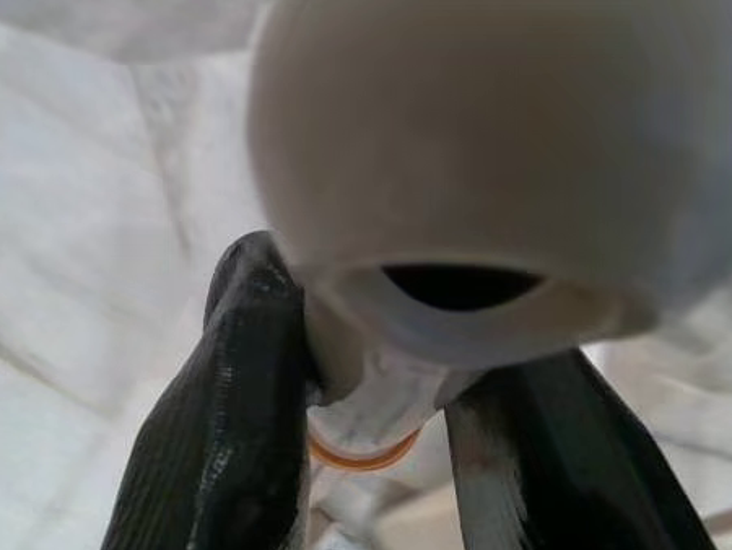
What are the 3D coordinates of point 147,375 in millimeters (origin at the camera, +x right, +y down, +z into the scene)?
(-251, 115, 757)

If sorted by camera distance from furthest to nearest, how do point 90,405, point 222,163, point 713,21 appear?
point 222,163 > point 90,405 > point 713,21

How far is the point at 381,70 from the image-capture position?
6.7 centimetres

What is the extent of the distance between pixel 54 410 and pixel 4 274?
0.588ft

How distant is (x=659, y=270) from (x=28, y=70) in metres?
0.97

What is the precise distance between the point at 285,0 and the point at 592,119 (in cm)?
3.7

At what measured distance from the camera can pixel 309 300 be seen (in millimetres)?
74

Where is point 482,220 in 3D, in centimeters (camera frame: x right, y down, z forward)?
(1.2, -0.6, 6.9)

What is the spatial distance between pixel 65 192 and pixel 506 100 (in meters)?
0.85

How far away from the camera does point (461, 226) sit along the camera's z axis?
0.229ft

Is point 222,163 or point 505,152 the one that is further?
point 222,163

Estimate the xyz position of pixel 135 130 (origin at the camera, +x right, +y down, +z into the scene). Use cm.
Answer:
(-31.0, -19.4, 87.4)

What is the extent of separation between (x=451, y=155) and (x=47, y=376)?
2.498 feet

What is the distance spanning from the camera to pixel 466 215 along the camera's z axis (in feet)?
0.23

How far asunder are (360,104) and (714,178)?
3.7 cm

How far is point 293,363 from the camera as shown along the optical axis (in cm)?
7.1

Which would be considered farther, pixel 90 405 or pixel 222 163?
pixel 222 163

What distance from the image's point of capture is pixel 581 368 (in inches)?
3.11

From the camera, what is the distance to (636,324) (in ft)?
0.26

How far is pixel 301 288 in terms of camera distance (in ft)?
0.25

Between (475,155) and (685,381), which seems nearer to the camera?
(475,155)

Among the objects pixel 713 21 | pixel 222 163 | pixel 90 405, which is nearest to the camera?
pixel 713 21

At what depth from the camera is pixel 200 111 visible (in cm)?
91.6
